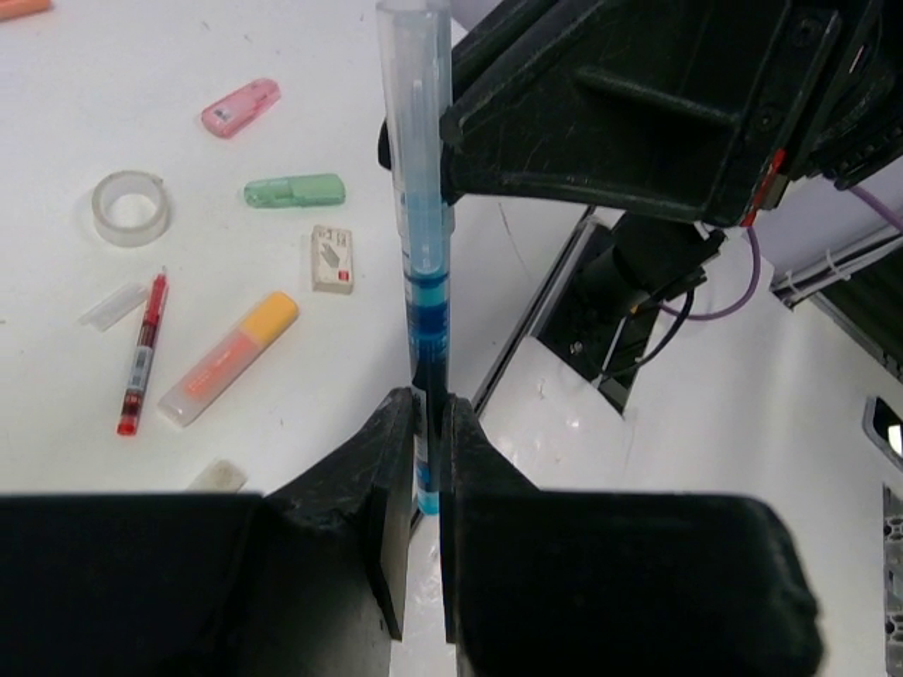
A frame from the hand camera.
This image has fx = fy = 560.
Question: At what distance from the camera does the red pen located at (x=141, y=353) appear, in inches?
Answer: about 14.1 in

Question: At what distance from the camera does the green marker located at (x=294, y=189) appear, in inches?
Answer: about 18.1 in

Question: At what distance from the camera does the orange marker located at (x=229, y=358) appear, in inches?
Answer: about 14.8 in

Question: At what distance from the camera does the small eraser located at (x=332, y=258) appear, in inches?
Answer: about 17.5 in

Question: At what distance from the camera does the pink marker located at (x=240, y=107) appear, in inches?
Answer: about 18.4 in

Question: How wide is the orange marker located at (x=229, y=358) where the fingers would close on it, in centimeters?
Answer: about 2.5 cm

